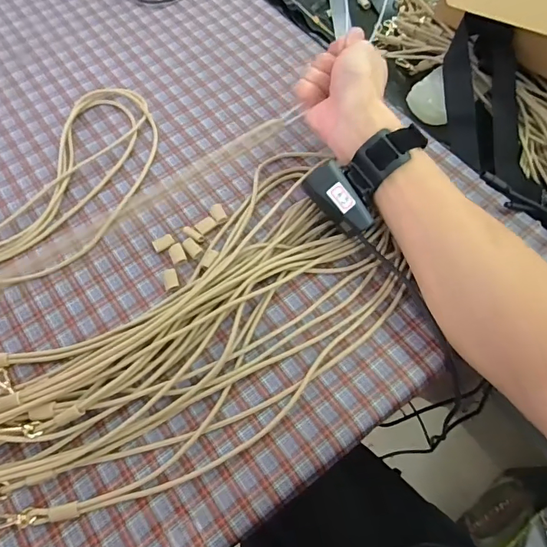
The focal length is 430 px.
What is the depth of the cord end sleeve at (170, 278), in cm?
40.9
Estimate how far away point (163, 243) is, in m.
0.420
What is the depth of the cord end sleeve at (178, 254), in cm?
41.9
